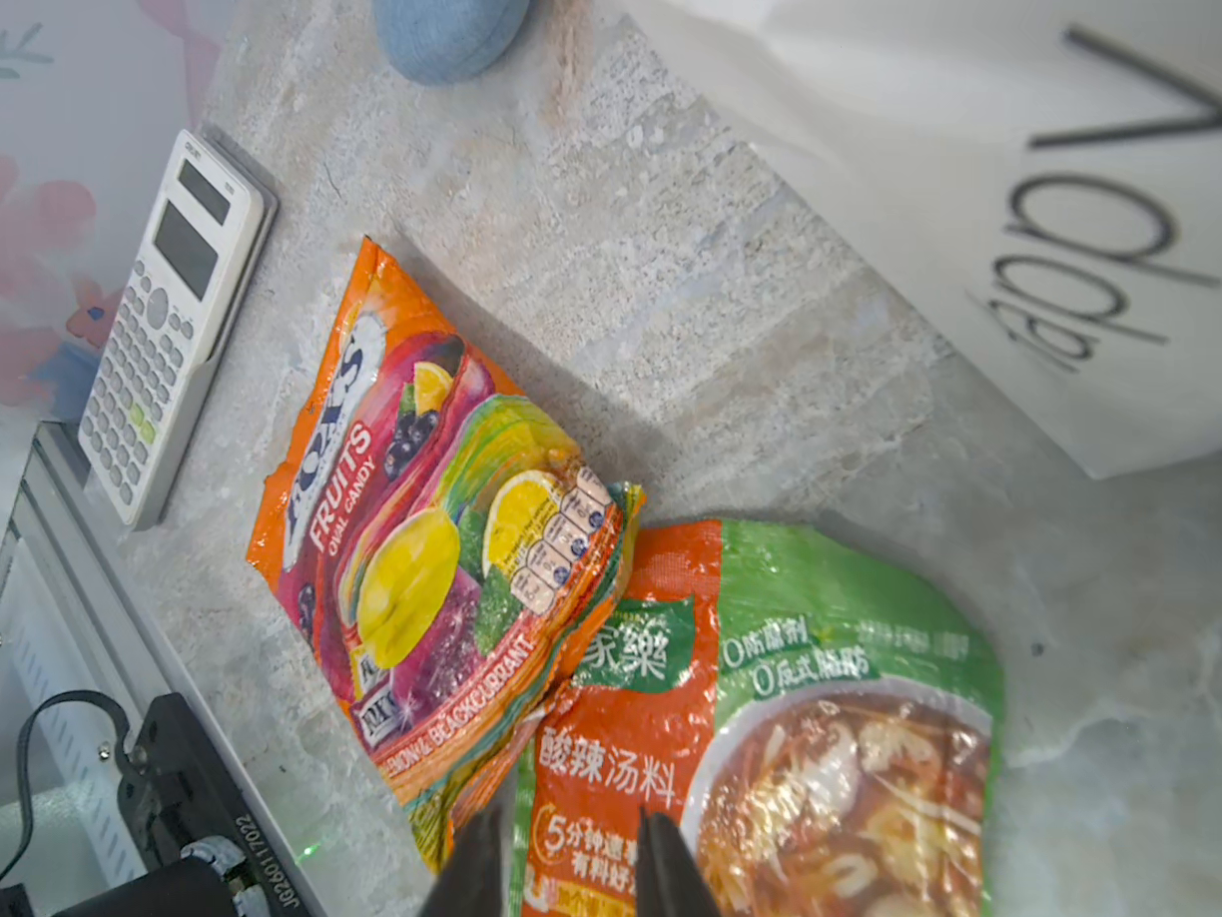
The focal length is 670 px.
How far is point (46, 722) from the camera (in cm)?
39.7
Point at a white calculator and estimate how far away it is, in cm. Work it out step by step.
Pixel: (212, 215)
Opposite edges: (106, 490), (230, 164)
Apparent size = √((230 - 106)² + (490 - 164)²) = 349 px
Physical size ≈ 16.5 cm
Depth = focal length × physical size / apparent size = 670 × 16.5 / 349 = 31.7 cm
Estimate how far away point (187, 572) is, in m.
0.326
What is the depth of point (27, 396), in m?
0.415
